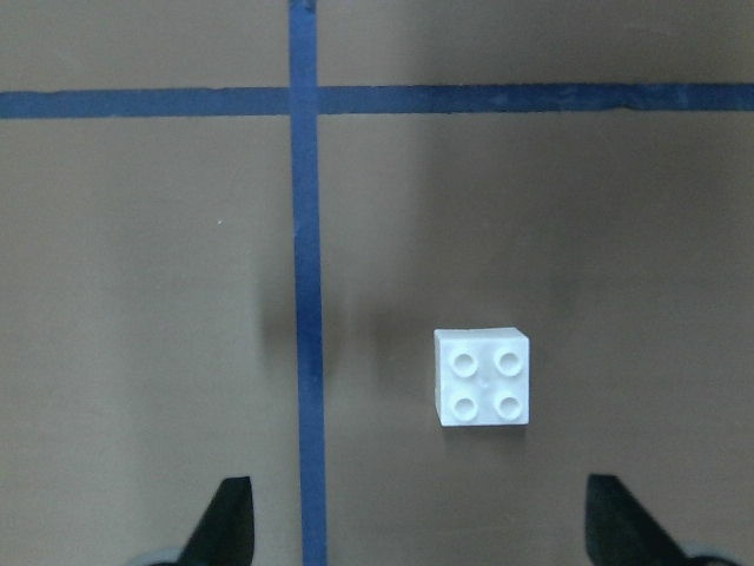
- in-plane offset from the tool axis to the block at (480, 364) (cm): right by 2.3, up by 2.6
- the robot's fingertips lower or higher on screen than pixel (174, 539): higher
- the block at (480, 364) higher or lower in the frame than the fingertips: higher
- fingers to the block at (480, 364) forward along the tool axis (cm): 3.4
